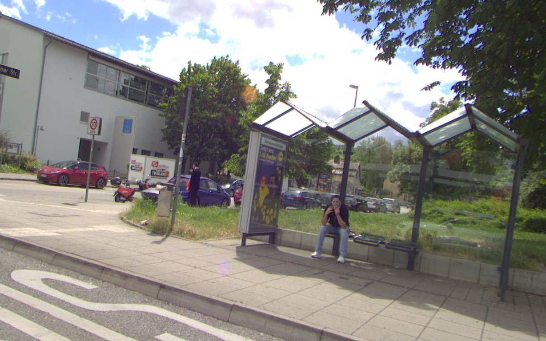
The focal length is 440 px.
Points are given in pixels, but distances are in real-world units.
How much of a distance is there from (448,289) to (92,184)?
2282cm

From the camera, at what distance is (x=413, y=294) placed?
6551 mm

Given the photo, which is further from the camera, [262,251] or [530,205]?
[530,205]

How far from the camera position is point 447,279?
8.48m

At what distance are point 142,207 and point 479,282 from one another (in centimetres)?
834

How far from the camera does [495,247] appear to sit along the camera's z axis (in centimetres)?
1063

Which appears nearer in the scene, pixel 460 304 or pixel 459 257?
pixel 460 304

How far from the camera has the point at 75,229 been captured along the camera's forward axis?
27.6ft

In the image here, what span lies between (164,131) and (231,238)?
35.1 m

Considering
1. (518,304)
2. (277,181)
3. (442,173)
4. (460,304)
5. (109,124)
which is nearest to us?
(460,304)

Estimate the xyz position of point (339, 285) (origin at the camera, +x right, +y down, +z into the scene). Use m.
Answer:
(0.95, 1.61, 6.48)

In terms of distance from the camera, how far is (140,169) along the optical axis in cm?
2962

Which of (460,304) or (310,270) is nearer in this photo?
(460,304)

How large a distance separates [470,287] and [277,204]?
4.04m

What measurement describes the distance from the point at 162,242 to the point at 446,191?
29.5m

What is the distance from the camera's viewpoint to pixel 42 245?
249 inches

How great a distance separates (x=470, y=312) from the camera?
592cm

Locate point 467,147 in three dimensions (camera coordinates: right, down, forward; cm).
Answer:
(589, -66, 1430)

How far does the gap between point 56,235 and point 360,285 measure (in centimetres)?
522

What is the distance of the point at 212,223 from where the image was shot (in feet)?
36.3

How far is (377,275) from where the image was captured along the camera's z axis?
25.3ft

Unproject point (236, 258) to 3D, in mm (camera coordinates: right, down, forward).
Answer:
(-634, 1460, 7463)

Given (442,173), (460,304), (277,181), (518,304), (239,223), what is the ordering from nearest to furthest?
(460,304) → (518,304) → (277,181) → (239,223) → (442,173)
